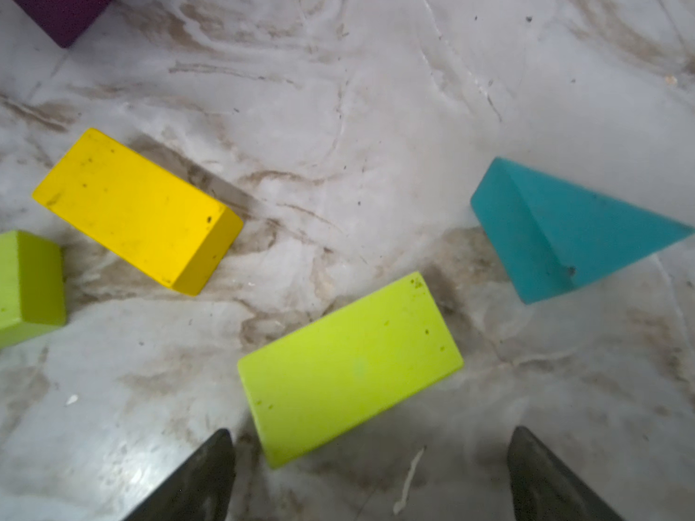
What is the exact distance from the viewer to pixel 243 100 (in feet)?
0.446

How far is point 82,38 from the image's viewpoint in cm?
15.1

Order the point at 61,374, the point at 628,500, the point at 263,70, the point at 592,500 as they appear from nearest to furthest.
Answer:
the point at 592,500, the point at 628,500, the point at 61,374, the point at 263,70

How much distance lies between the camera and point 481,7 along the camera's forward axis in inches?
5.54

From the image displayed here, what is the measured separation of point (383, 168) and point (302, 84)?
5.0 centimetres

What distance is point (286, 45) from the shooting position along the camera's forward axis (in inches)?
5.61

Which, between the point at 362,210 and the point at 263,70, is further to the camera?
the point at 263,70

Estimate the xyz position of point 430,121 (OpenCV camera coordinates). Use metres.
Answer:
(0.034, -0.053, 0.127)

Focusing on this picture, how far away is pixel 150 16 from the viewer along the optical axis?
5.99 inches

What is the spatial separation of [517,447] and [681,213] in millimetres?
104

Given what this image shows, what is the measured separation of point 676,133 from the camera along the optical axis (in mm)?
117

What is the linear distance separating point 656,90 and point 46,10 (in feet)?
0.825

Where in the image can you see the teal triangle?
(558, 230)

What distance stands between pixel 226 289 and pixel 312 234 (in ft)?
0.115

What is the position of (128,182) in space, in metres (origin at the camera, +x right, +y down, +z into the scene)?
(-0.072, -0.024, 0.111)

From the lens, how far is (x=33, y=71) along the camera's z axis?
0.485 feet

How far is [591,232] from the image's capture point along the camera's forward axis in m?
0.081
